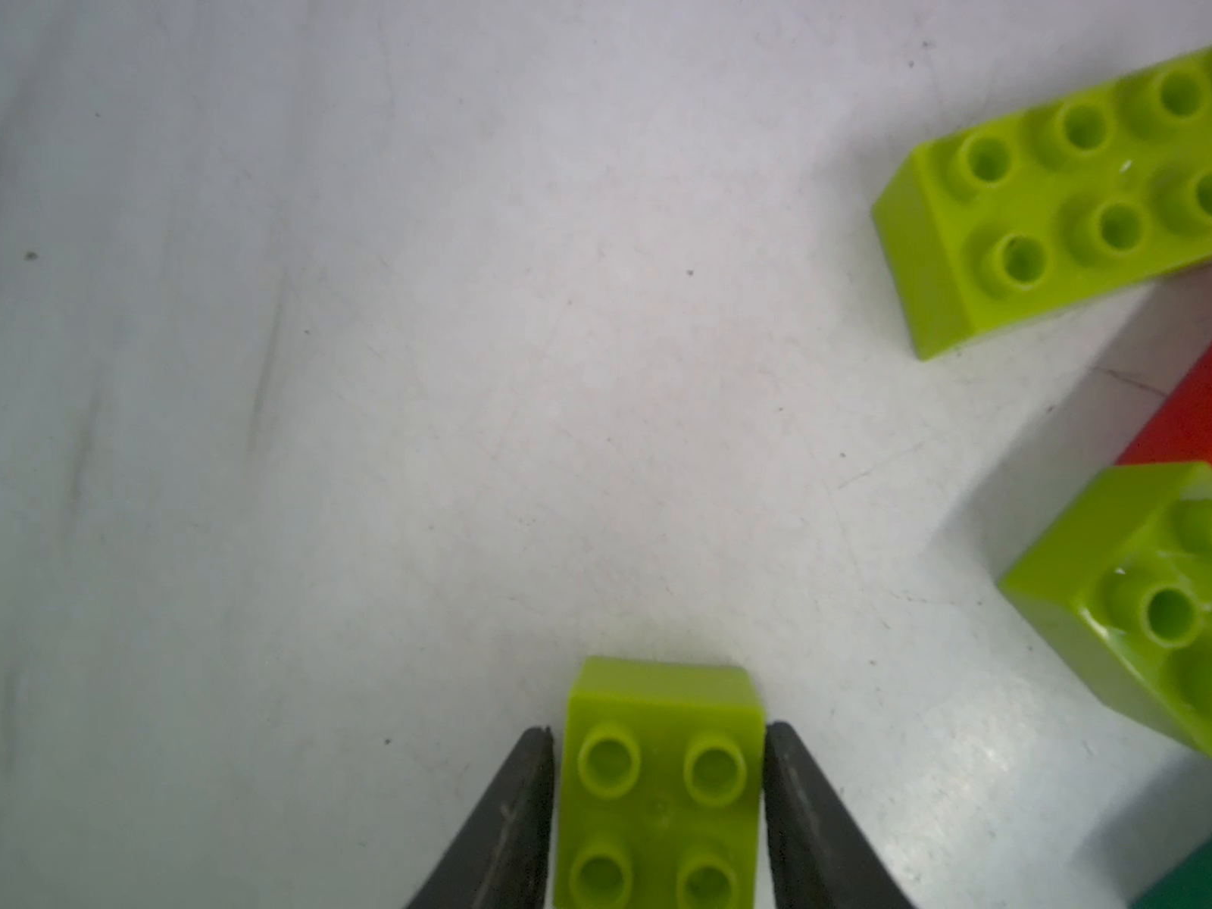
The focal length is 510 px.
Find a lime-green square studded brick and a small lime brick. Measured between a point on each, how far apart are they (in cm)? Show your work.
Lime-green square studded brick: pixel (664, 727), depth ≈ 7.8 cm
Small lime brick: pixel (1114, 184), depth ≈ 7.9 cm
Difference across the image ≈ 10.4 cm
Depth difference = 7.9 - 7.8 = 0.1 cm
Total distance = √(difference across the image² + depth difference²) = √(10.4² + 0.1²) = 10.4 cm
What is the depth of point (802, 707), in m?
0.09
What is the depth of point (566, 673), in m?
0.09
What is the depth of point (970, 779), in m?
0.09
